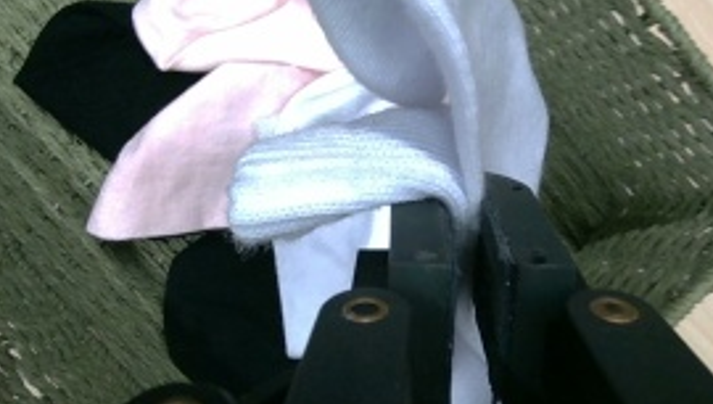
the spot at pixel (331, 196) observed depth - 4 in.
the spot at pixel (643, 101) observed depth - 9 in.
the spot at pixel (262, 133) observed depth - 10 in.
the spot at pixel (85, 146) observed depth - 11 in.
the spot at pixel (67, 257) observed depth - 11 in.
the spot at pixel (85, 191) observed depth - 11 in.
